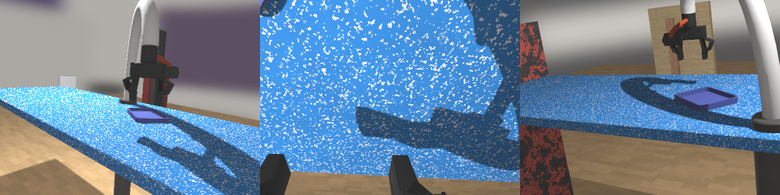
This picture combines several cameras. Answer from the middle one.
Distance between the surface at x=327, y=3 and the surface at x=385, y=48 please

Around 2.3 inches.

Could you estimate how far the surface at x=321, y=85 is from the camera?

Around 6.9 inches.

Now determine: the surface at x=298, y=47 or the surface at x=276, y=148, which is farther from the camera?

The surface at x=276, y=148.

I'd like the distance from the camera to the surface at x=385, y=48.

Around 6.5 inches.

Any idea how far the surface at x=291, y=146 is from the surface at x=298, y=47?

Around 5.5 inches.

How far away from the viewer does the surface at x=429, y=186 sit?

Around 77.7 inches.

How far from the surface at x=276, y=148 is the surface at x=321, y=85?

Around 4.9 inches.

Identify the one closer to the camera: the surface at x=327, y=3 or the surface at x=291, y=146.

The surface at x=327, y=3.

